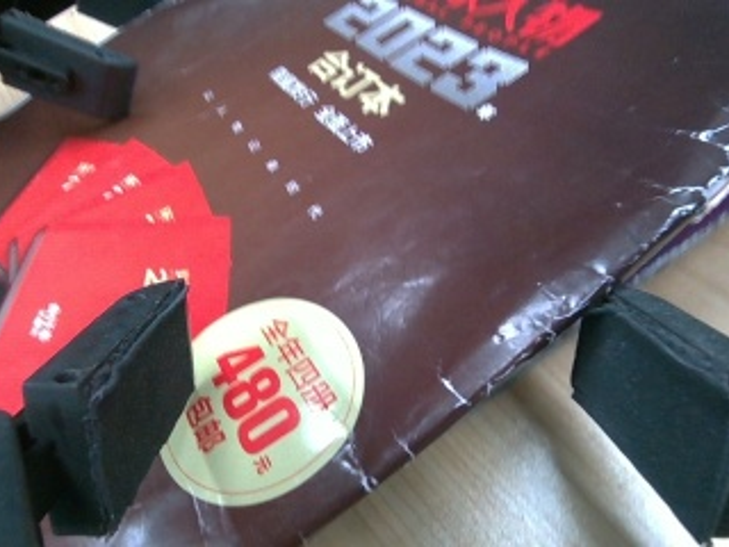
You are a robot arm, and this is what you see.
1. Find the depth of pixel (502, 447). Roughly is fine. Spell it out.
Twelve centimetres
2. Distance of pixel (48, 87) relative to pixel (509, 304)? Roughly is fine. Spell it out.
Sixteen centimetres
3. Report the depth value at pixel (78, 520). Roughly is fine. Spell it out.
Six centimetres
4. How far does pixel (584, 518) lie from the point of view of this shot? Roughly is fine. Spell it out.
Eleven centimetres
5. Quick one: depth of pixel (509, 304)? Roughly is fine. Spell it out.
Ten centimetres
6. Tell me the distance from the viewpoint to pixel (313, 23). Roughly is fine. Spell it out.
Eighteen centimetres
7. Please tell me the depth of pixel (515, 153) as seen from the camera. Roughly is fine. Spell it out.
Twelve centimetres
8. So how far away from us is pixel (48, 87) in this picture? Roughly is fine. Spell it out.
Sixteen centimetres
